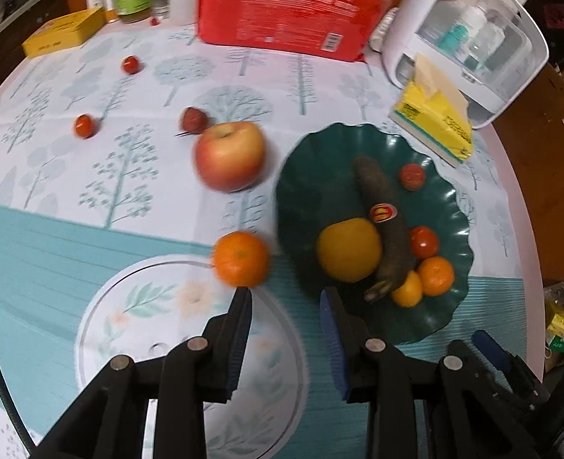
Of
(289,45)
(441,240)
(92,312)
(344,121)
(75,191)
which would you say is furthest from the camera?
(289,45)

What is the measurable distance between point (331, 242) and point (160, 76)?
12.38 inches

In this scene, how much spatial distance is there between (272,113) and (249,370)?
0.907ft

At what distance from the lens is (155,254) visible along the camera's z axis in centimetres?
21.0

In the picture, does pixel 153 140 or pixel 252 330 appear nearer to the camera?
pixel 252 330

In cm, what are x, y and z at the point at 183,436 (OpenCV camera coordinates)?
(-2.3, 4.7, 4.3)

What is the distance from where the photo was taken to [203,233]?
22.6 cm

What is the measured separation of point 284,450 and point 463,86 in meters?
0.55

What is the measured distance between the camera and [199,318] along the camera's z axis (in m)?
0.20

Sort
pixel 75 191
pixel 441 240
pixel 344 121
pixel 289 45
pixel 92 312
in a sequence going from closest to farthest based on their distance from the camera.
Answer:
1. pixel 92 312
2. pixel 75 191
3. pixel 441 240
4. pixel 344 121
5. pixel 289 45

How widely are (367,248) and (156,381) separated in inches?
6.81

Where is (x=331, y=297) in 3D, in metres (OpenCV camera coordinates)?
(0.021, 0.028, 0.106)

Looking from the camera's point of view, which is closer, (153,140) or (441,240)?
(153,140)

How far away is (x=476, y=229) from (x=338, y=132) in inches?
9.81

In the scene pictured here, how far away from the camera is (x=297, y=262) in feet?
0.69

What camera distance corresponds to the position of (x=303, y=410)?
186mm

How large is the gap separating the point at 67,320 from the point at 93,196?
123 mm

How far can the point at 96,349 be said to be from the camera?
16.5 centimetres

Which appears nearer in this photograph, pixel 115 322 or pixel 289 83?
pixel 115 322

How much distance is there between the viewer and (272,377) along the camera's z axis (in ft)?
0.63

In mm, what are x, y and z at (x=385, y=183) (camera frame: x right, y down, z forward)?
(102, -46, 243)

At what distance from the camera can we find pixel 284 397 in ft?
0.62

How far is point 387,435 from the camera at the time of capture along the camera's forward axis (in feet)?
0.14
